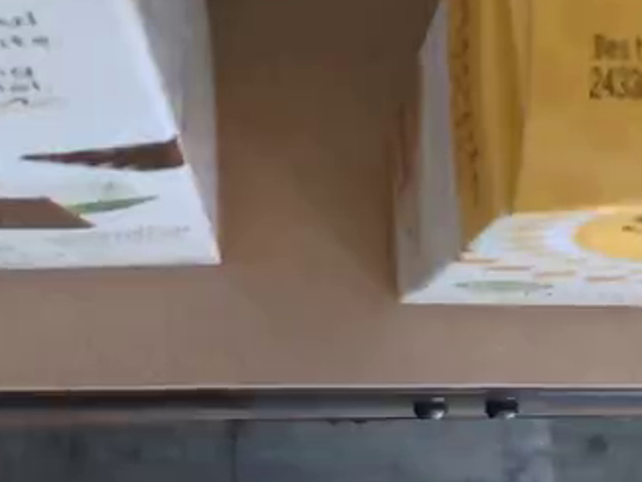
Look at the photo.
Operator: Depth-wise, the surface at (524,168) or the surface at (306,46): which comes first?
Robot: surface at (524,168)
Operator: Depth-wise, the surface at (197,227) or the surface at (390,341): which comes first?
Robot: surface at (197,227)
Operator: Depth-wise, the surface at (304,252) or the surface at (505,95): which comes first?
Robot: surface at (505,95)
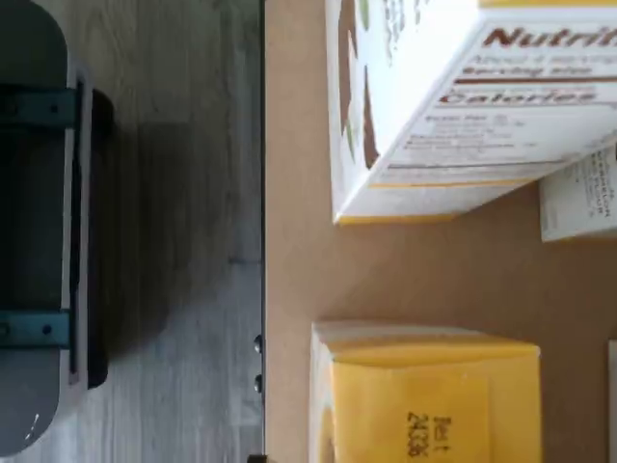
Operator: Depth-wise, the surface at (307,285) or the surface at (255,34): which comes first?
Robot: surface at (307,285)
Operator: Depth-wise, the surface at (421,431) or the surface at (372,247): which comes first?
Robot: surface at (421,431)
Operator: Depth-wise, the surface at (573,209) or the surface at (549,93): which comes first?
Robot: surface at (549,93)
